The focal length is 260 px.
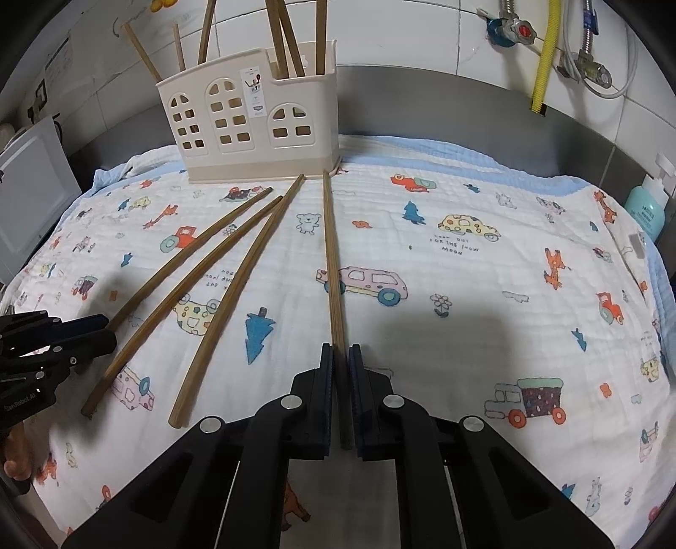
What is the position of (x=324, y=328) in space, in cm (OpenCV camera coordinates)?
(-0.7, 2.2, 14.0)

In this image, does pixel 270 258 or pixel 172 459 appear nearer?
pixel 172 459

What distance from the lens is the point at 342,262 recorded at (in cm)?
16.9

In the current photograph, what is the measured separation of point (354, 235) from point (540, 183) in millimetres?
293

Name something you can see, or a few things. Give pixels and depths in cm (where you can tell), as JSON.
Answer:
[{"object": "teal soap bottle", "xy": [644, 207]}, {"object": "cloth", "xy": [465, 338], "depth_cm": 13.0}, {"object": "holder", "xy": [254, 123], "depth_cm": 20.2}]

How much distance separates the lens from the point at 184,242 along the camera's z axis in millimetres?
196

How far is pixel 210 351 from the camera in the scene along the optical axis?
0.130 metres

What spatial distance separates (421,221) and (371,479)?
18.0 centimetres

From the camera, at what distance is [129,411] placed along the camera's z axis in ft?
0.342

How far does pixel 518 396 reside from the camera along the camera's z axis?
0.105 meters

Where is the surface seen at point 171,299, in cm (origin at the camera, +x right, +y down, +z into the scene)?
(-11.4, 0.9, 15.2)

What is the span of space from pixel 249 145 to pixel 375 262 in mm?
177

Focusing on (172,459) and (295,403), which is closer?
(172,459)

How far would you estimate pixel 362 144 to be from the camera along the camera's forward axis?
0.293 m

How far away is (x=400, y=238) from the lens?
0.183 meters

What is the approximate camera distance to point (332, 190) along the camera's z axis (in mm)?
230

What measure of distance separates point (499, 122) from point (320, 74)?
250mm

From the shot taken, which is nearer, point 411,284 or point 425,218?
point 411,284
